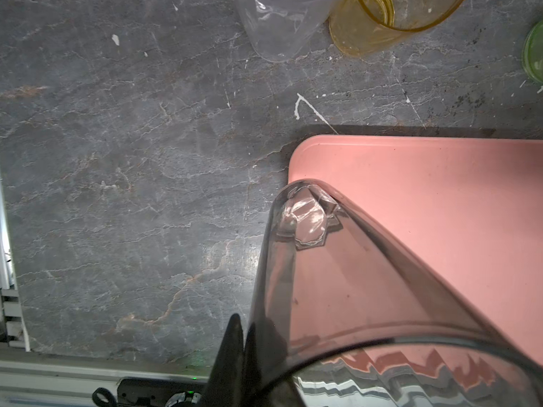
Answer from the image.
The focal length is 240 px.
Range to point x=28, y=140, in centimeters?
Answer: 25.1 centimeters
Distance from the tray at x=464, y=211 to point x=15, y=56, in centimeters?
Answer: 52.6 centimeters
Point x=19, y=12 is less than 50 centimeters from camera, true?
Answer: yes
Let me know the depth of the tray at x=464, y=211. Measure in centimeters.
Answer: 29.3 centimeters
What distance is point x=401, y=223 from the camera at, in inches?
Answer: 11.5 inches
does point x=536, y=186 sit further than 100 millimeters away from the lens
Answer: yes
